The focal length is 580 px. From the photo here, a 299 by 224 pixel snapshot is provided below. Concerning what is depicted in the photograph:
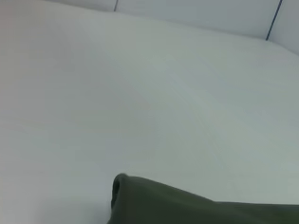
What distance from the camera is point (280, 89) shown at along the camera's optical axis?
0.88m

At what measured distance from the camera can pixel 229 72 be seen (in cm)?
88.0

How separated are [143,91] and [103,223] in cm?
31.3

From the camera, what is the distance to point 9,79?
0.58m

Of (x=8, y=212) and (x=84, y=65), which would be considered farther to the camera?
(x=84, y=65)

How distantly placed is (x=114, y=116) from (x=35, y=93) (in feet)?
0.26

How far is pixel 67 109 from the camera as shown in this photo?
0.54 metres

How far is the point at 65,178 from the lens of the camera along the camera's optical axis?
413 millimetres

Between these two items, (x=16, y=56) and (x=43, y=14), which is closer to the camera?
(x=16, y=56)

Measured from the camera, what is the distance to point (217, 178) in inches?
19.37

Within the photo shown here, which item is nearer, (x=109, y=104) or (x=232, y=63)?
(x=109, y=104)

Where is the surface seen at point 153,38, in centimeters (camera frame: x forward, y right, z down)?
(95.3, 0.6, -11.9)

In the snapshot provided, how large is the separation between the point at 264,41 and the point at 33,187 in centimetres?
95.1

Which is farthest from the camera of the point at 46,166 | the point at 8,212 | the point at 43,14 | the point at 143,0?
the point at 143,0

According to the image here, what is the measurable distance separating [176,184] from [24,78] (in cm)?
22.1

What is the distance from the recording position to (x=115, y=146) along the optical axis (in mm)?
495

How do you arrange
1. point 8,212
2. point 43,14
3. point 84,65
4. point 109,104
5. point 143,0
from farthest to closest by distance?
point 143,0, point 43,14, point 84,65, point 109,104, point 8,212

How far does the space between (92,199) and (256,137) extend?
279 mm

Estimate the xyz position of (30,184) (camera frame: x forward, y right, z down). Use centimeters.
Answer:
(39.2, -8.1, 4.9)

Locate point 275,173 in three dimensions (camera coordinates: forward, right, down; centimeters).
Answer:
(54.4, 12.0, 5.8)

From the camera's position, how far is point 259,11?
124.7 centimetres

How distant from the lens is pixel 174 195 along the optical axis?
0.36m

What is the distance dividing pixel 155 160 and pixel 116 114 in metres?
0.10
